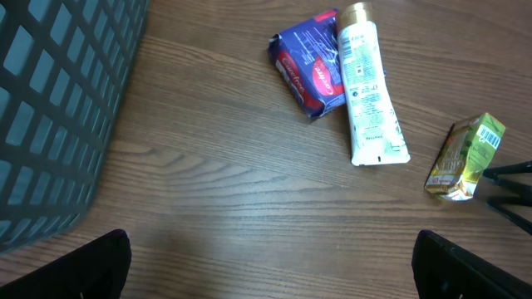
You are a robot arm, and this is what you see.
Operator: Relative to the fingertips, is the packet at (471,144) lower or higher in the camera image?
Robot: higher
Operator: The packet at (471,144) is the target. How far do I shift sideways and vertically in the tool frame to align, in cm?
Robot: right: 28.7 centimetres, then down: 8.6 centimetres
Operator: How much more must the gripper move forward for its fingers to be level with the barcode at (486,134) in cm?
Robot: 28.4 centimetres
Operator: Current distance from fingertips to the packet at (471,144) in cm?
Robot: 40.4 centimetres
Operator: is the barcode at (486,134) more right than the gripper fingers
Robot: yep
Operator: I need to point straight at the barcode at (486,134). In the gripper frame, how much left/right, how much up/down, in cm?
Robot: right: 31.4 centimetres, then down: 7.6 centimetres
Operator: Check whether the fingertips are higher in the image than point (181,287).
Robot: yep
